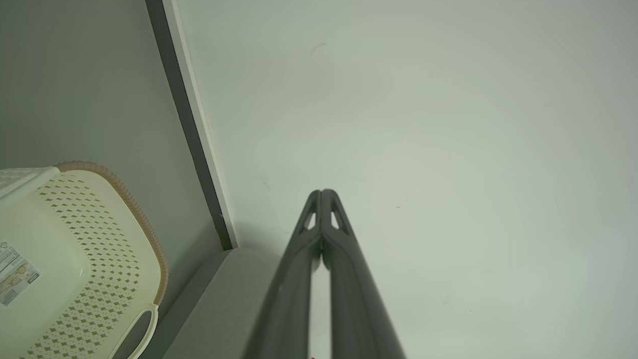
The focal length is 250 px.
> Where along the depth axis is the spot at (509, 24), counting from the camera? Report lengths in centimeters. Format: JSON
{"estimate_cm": 35.7}
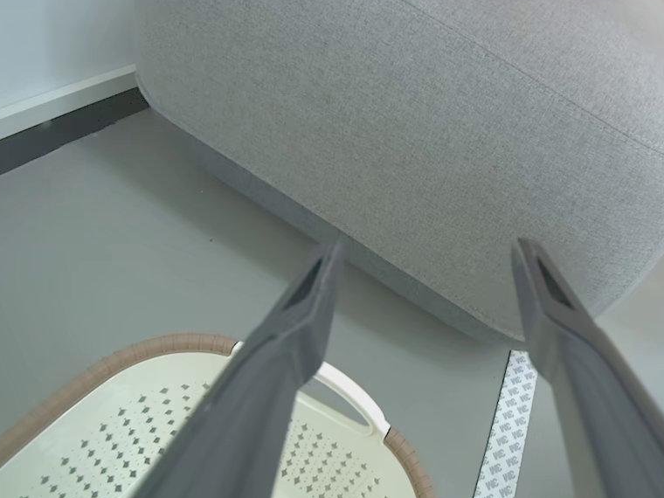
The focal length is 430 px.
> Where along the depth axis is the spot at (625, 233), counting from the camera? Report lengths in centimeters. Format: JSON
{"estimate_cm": 29.0}
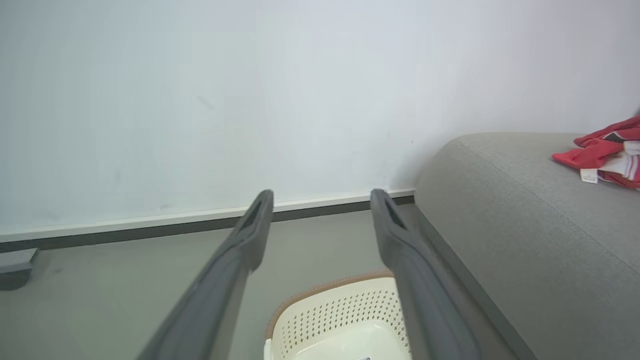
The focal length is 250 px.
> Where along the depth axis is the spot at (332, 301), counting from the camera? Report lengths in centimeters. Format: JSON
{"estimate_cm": 44.3}
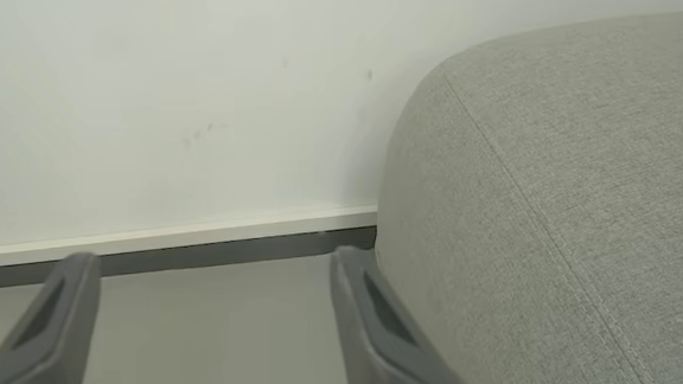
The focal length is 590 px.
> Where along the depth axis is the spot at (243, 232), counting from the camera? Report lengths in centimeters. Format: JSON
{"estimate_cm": 72.7}
